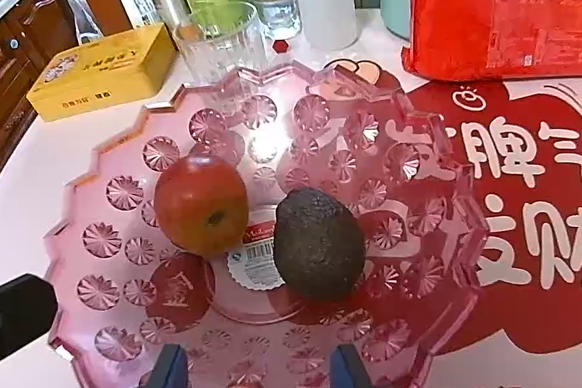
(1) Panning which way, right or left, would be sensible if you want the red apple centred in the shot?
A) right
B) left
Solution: B
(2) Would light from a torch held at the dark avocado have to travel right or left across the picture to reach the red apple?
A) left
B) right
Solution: A
